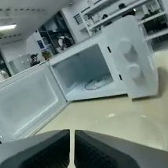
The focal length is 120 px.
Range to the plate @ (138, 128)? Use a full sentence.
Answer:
The plate @ (138, 128) has a depth from the camera of 28 centimetres.
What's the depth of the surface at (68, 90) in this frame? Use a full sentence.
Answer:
Measured from the camera, the surface at (68, 90) is 61 centimetres away.
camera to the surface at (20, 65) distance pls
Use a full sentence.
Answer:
The picture puts the surface at (20, 65) at a depth of 395 centimetres.
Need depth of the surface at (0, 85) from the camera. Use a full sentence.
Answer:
The camera sees the surface at (0, 85) at a depth of 38 centimetres.
